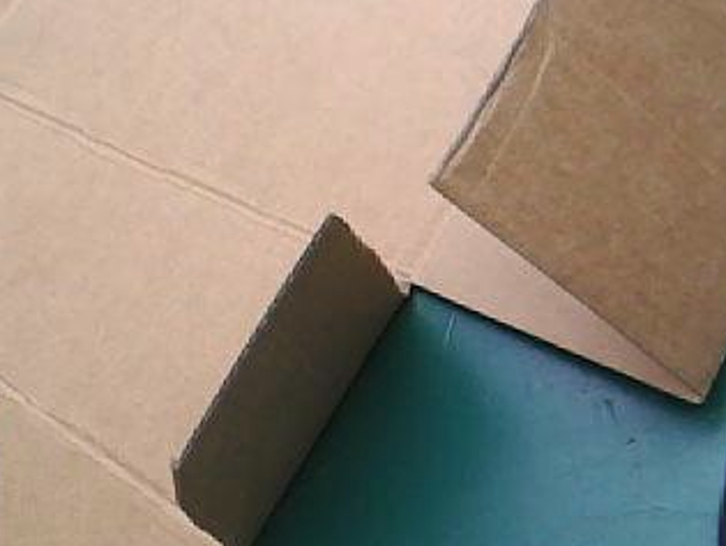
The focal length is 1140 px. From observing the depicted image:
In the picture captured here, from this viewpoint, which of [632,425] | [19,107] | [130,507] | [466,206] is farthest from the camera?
[19,107]

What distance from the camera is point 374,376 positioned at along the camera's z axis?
35.6 centimetres

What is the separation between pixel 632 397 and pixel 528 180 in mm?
82

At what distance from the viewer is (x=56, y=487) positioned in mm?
388

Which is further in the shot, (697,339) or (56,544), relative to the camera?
(56,544)

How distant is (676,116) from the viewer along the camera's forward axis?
286mm

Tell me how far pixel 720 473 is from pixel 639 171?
0.266ft

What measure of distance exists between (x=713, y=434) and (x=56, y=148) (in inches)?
11.36

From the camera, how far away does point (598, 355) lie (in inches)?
12.59

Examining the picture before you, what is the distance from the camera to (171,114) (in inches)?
17.69

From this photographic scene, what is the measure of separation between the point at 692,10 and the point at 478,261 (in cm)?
10.6

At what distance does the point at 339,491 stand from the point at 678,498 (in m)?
0.10

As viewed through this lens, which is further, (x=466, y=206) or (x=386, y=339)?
(x=386, y=339)

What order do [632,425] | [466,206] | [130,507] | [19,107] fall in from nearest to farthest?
[466,206] → [632,425] → [130,507] → [19,107]

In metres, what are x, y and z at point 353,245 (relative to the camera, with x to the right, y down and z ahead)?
(-0.002, -0.007, 0.304)

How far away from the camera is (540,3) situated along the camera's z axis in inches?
10.54

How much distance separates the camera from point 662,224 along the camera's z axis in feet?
0.94

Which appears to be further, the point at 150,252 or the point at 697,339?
the point at 150,252

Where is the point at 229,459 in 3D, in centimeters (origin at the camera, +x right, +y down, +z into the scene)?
(-3.5, 4.9, 30.6)

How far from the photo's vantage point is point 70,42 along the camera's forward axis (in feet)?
1.63

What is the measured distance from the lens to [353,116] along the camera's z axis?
0.41 m

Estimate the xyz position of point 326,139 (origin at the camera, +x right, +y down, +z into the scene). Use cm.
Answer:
(-1.3, -4.8, 40.8)

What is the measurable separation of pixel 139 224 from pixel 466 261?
5.39 inches
